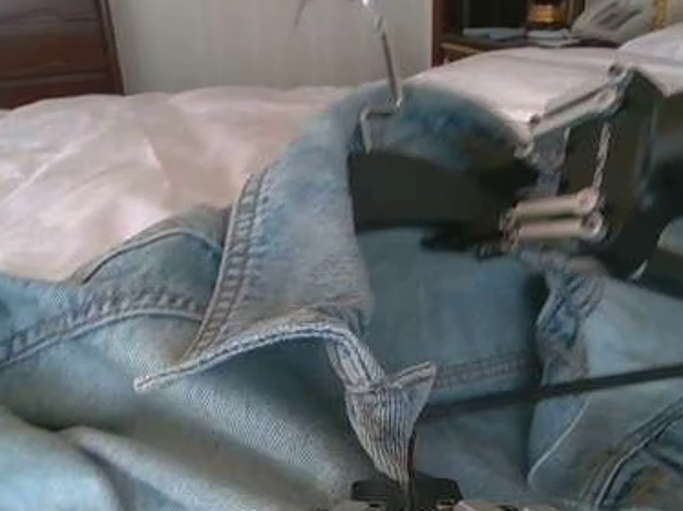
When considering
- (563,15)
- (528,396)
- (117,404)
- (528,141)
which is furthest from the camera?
(563,15)

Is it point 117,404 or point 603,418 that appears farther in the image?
point 603,418

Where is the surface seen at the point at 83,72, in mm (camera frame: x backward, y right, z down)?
(-2801, -969, -684)

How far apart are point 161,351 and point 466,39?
7.603ft

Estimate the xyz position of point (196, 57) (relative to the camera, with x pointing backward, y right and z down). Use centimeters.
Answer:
(-343.2, -66.6, -90.5)

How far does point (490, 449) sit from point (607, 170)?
162 millimetres

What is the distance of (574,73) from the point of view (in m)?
1.23

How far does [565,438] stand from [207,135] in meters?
0.85

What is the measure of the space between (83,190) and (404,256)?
0.58m

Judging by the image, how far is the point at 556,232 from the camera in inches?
11.85

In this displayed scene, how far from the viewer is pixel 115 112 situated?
1268 mm

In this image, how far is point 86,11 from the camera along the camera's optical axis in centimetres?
274.8

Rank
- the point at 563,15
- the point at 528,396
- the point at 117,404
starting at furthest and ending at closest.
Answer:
the point at 563,15 → the point at 528,396 → the point at 117,404

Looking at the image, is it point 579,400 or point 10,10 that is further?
point 10,10

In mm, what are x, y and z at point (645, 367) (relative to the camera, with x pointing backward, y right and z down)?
(-419, 181, 67)

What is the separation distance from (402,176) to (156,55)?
3.24 m

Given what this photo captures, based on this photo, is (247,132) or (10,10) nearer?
(247,132)

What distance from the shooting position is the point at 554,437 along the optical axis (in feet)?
1.29

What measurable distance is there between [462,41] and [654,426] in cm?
218.1

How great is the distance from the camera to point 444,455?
0.36m

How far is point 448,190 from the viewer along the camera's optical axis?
0.36 meters

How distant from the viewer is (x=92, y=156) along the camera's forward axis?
99.2 cm

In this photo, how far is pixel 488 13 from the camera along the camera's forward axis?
12.109 feet
